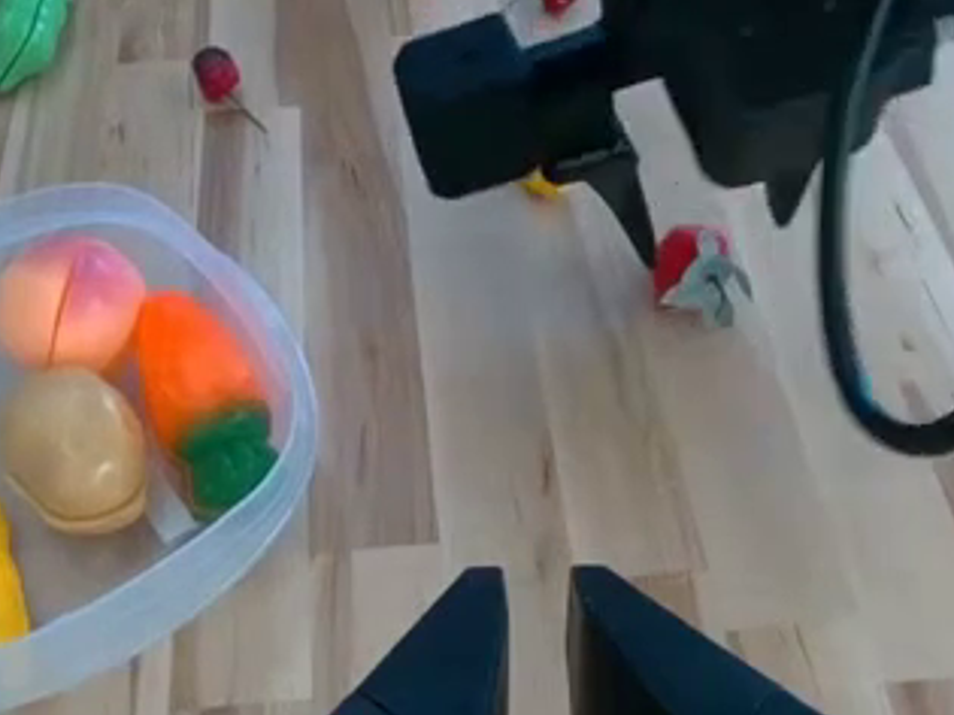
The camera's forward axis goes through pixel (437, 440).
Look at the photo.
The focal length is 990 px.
Q: Hey, could you tell me where the carrot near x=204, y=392 sits relative to the gripper camera? Give me x, y, z in inches, with the axes defined as x right, y down, z forward.
A: (-3.1, -0.6, 12.5)
